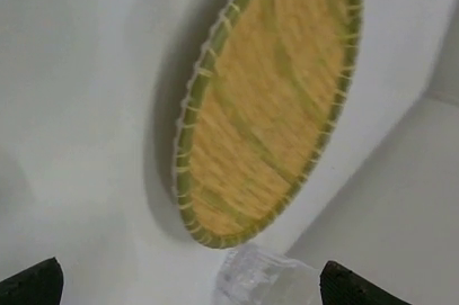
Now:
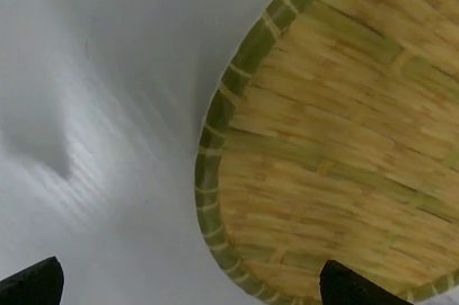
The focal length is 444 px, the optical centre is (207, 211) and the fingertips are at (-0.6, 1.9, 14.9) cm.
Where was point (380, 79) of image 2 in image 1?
[263, 49]
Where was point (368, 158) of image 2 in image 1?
[245, 111]
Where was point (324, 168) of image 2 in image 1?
[229, 114]
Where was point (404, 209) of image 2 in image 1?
[255, 158]
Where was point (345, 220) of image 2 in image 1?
[230, 162]
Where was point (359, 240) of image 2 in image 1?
[234, 181]
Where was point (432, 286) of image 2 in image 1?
[267, 218]
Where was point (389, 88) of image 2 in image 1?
[264, 58]
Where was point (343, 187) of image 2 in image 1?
[233, 133]
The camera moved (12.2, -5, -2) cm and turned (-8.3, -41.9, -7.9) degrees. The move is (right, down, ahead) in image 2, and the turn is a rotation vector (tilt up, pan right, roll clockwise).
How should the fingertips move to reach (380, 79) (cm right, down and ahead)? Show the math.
Same point in image 1: (263, 49)
Lens distortion: small
With the camera's turn undone = (263, 49) rotated by (8.3, 41.9, 7.9) degrees = (806, -106)
Parallax in x = 806 - 380 = 426 px
Pixels from centre = 806 - 207 = 599 px
Depth = (focal length · move right - pixels from centre · move ahead) / parallax = (444 · 12.2 - 599 · (-2)) / 426 = (5416.8 - (-1198)) / 426 = 6614.8 / 426 = 15.5 cm
Right of the camera = (x - centre x) · depth / focal length = (380 - 207) · 15.5 / 444 = 6.0 cm
Down from the camera = (y - centre y) · depth / focal length = (79 - 211) · 15.5 / 444 = -4.6 cm
From the fingertips = (right, down, depth) - fingertips = (6.0, -4.6, 15.5) - (-0.6, 1.9, 14.9) = (6.6, -6.5, 0.6) cm
Between the fingers? no
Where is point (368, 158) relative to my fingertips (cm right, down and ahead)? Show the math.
Same point in image 1: (245, 111)
Lens distortion: small
With the camera's turn undone = (245, 111) rotated by (8.3, 41.9, 7.9) degrees = (730, 10)
Parallax in x = 730 - 368 = 362 px
Pixels from centre = 730 - 207 = 523 px
Depth = (focal length · move right - pixels from centre · move ahead) / parallax = (444 · 12.2 - 523 · (-2)) / 362 = (5416.8 - (-1046)) / 362 = 6462.8 / 362 = 17.9 cm
Right of the camera = (x - centre x) · depth / focal length = (368 - 207) · 17.9 / 444 = 6.5 cm
Down from the camera = (y - centre y) · depth / focal length = (158 - 211) · 17.9 / 444 = -2.1 cm
From the fingertips = (right, down, depth) - fingertips = (6.5, -2.1, 17.9) - (-0.6, 1.9, 14.9) = (7.1, -4.0, 3.0) cm
Between the fingers? no
